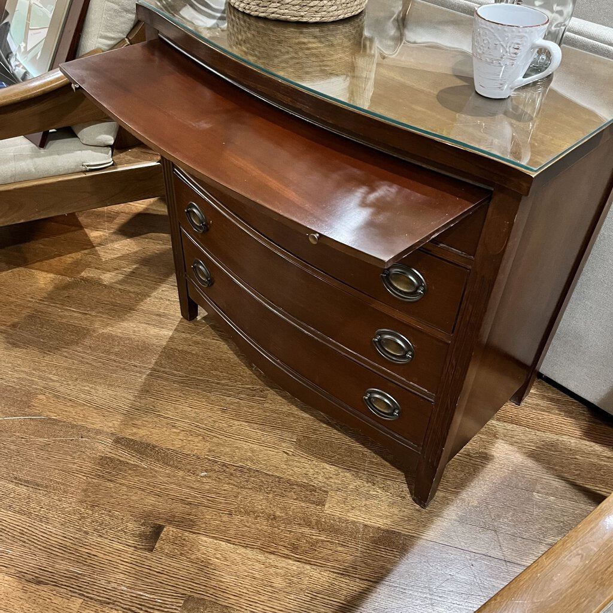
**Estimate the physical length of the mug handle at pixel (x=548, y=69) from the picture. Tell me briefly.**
That's around 0.08 m.

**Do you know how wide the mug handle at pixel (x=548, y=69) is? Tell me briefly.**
Around 0.04 m, I'd say.

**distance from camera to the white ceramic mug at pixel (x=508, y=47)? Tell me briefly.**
Roughly 1.19 m from the viewpoint.

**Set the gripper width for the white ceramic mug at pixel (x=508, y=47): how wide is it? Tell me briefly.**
I'd estimate 0.12 m.

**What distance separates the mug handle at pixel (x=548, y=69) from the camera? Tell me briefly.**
Maybe 1.25 m.

